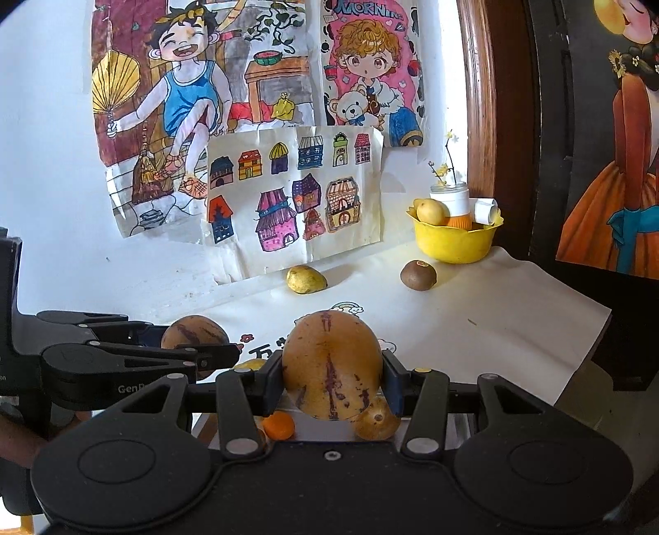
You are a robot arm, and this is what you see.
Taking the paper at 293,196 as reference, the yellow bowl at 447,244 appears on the right side in the photo.
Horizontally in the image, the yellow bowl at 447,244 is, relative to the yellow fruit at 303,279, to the right.
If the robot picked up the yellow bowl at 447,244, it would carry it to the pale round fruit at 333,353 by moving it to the left in the frame.
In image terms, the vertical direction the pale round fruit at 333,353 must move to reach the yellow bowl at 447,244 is up.
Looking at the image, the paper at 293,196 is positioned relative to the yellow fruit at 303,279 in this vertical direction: up.
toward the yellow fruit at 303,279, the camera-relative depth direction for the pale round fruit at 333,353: farther
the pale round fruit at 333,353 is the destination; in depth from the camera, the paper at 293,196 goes closer
